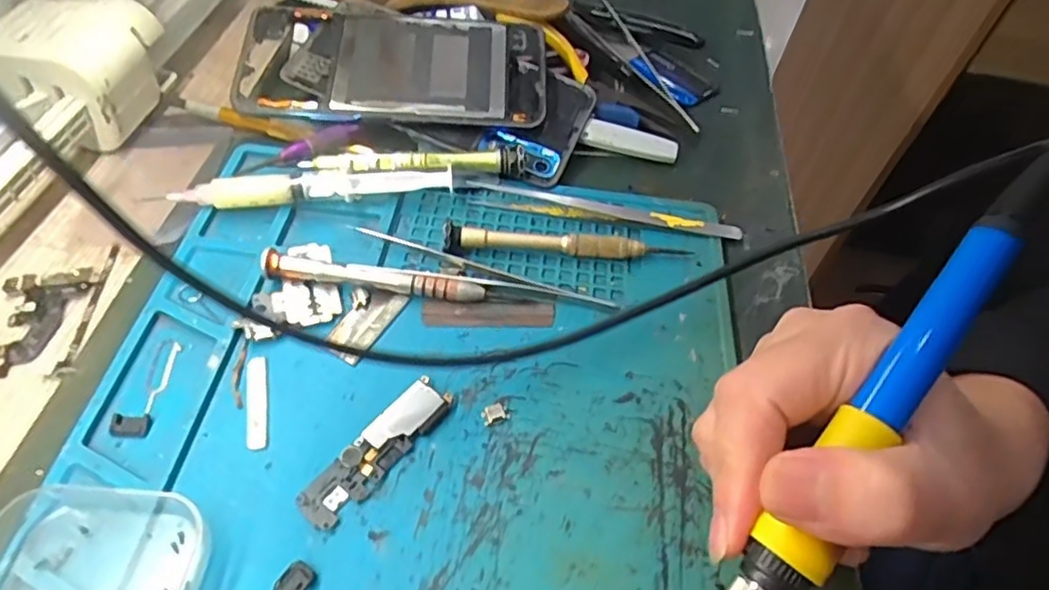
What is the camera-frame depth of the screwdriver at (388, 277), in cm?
27.7
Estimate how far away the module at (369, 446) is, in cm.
23.6
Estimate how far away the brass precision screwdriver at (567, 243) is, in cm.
29.6
